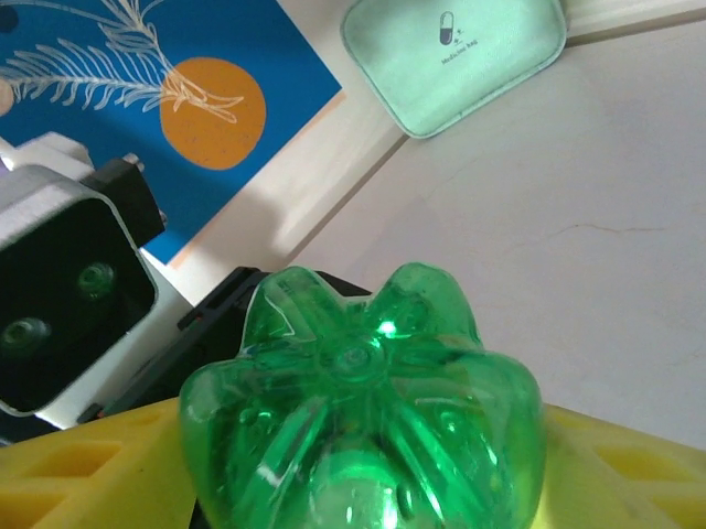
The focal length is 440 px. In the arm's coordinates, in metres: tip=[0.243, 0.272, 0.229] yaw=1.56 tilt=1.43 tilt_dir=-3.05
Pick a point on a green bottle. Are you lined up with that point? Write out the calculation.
Green bottle: pixel (359, 412)
Where the gripper would land, going straight down: (357, 419)
Offset right in the picture ≈ 0.012 m
Offset up in the picture ≈ -0.012 m
Picture right, in the arm's axes = (cos(yaw), sin(yaw)) = (cos(1.56), sin(1.56)) = (0.011, 1.000)
Picture up, in the arm's axes = (-sin(yaw), cos(yaw)) = (-1.000, 0.011)
Move = offset right × picture right + offset up × picture up = 0.012 × (0.011, 1.000) + (-0.012) × (-1.000, 0.011) = (0.012, 0.012) m
Target = tip + move = (0.243, 0.272) + (0.012, 0.012) = (0.255, 0.284) m
Length of the move = √(0.012² + 0.012²) = 0.017 m
Lined up (within 0.02 m)? 0.017 < 0.02, so yes
